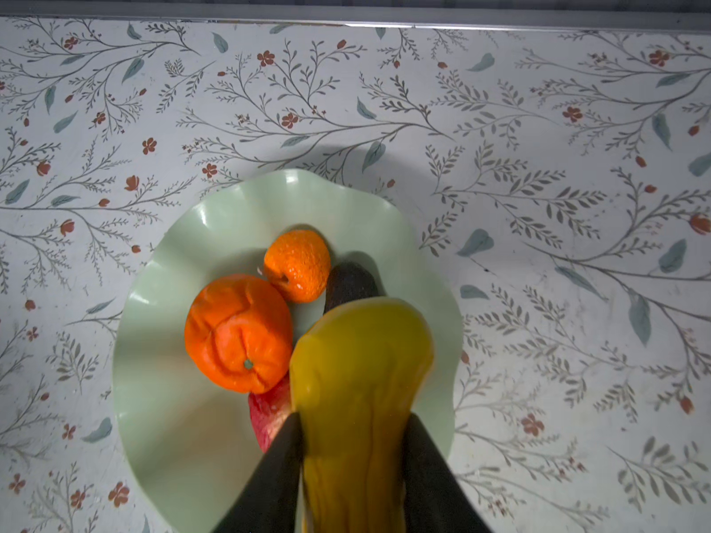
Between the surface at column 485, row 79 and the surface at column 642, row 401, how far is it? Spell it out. twenty-eight centimetres
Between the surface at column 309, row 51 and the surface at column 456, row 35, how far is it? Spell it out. fifteen centimetres
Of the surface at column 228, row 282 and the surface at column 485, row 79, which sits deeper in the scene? the surface at column 485, row 79
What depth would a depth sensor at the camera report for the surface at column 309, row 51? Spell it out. thirty centimetres
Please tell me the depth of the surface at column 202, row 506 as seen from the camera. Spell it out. nineteen centimetres
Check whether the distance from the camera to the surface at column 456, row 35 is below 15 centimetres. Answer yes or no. no
